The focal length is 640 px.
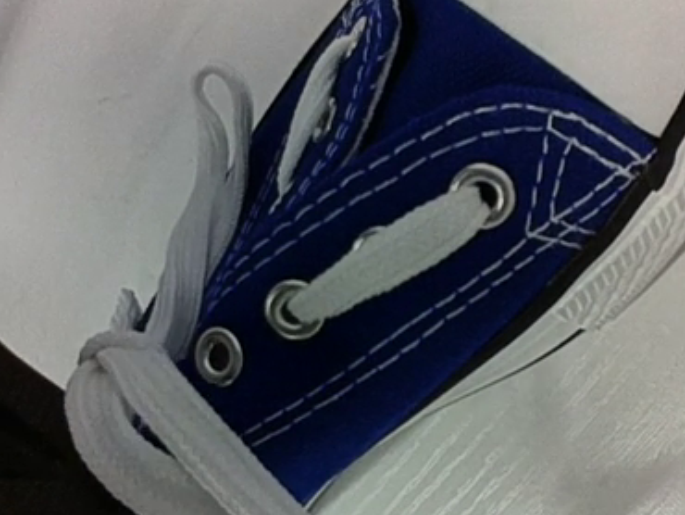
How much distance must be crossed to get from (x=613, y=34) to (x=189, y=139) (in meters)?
0.164

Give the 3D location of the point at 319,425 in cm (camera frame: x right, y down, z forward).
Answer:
(-0.4, 2.9, 10.7)

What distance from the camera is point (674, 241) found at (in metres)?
0.098

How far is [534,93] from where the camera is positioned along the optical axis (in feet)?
0.278

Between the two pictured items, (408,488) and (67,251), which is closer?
(408,488)

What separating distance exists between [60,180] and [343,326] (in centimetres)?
24.1

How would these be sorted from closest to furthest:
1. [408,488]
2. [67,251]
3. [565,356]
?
[565,356], [408,488], [67,251]

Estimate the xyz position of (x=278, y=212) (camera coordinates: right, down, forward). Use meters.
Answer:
(-0.010, -0.007, 0.100)

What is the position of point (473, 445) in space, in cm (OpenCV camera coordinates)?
(2.9, 4.1, 13.4)

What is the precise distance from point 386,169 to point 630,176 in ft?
0.120

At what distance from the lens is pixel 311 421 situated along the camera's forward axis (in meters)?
0.106

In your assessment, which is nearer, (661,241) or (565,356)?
(661,241)

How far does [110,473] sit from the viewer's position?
0.079m

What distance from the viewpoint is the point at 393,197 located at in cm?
9.3

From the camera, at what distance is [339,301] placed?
0.311ft

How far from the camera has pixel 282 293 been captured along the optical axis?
9.8 cm

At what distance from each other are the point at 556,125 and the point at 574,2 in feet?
0.066

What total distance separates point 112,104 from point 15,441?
20.4 cm

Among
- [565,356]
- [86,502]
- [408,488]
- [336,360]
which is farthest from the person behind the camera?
[408,488]

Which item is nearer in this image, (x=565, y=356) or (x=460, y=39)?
(x=460, y=39)

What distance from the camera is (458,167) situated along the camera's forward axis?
9.0cm

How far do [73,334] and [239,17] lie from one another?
151 millimetres

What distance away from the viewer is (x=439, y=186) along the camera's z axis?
91 millimetres
